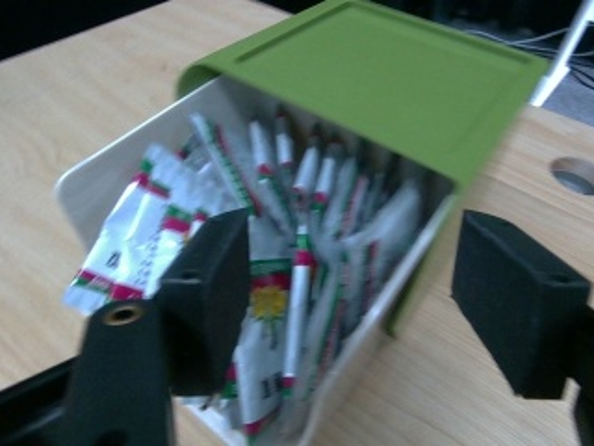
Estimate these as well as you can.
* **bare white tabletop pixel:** No bare white tabletop in view
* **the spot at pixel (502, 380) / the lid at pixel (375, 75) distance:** 18.3 cm
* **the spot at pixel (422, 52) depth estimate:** 21.9 cm
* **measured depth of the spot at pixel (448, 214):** 14.6 cm
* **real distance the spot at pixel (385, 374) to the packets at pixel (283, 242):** 10.2 cm
